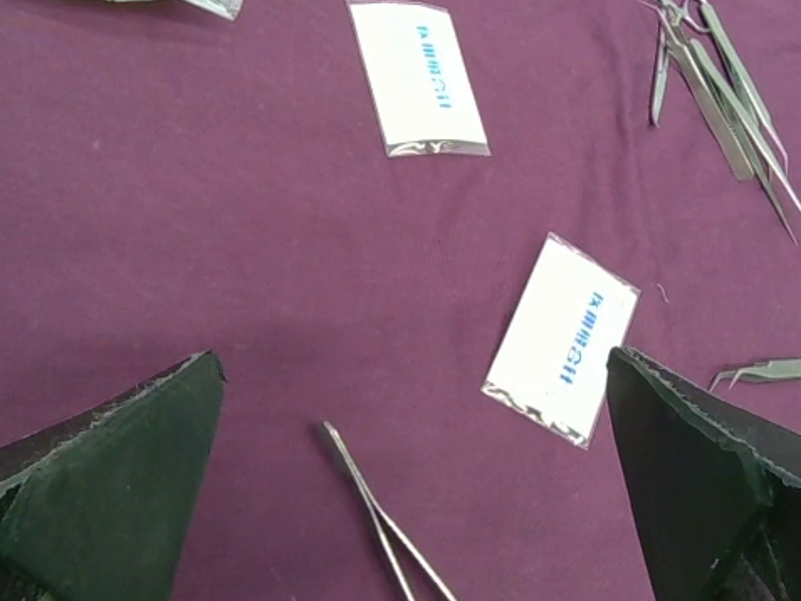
L/R of the cloth at (143, 187) w.r.t. gripper:
left
remaining fingertip advance to the cloth at (143, 187) (cm):
7.0
